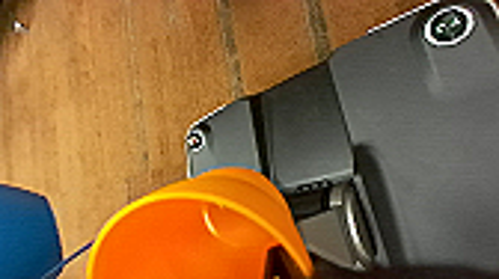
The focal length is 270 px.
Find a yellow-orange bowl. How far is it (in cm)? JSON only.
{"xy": [197, 230], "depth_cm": 18.5}
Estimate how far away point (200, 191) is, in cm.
12.0
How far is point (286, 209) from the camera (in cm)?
15.6
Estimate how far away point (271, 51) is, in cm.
91.2
